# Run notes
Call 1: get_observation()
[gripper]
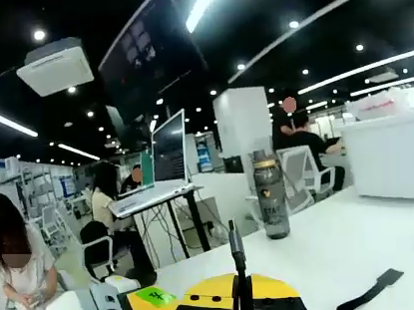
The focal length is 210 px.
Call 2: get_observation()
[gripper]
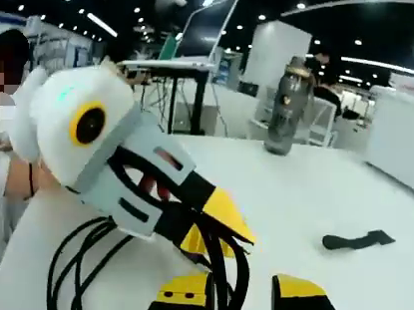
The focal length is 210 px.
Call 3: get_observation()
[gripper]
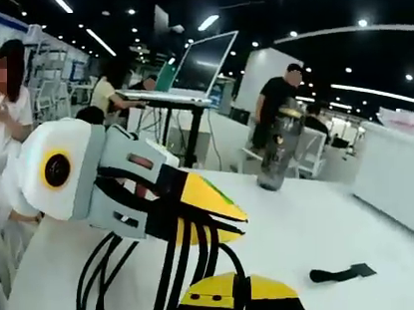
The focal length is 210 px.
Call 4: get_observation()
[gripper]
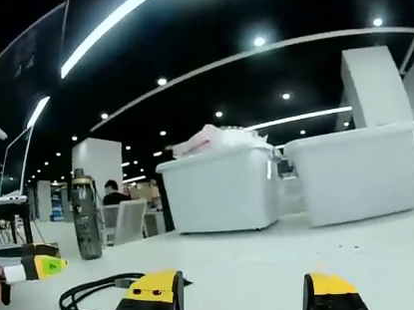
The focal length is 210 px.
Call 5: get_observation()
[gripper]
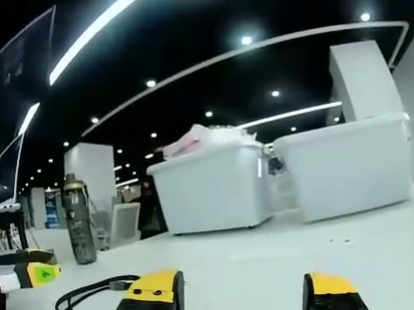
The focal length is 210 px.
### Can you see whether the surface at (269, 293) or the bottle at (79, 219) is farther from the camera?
The bottle at (79, 219).

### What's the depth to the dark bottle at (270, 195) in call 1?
Approximately 50.6 centimeters.

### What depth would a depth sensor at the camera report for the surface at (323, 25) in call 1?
Approximately 265.6 centimeters.

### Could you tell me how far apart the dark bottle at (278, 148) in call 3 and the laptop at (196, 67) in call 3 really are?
Approximately 43.2 centimeters.

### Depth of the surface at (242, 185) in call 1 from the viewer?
Approximately 209.1 centimeters.

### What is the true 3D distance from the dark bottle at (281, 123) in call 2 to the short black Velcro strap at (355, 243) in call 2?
Approximately 33.2 centimeters.

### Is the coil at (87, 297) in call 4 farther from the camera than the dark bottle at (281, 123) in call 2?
No.

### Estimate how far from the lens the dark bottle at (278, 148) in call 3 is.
Approximately 50.0 centimeters.

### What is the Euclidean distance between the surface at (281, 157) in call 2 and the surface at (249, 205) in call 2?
Approximately 24.0 centimeters.

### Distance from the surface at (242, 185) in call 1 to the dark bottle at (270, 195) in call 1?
Approximately 161.1 centimeters.

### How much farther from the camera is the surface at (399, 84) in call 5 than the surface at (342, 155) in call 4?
218.1 centimeters.

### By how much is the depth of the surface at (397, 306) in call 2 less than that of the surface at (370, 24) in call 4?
172.3 centimeters.

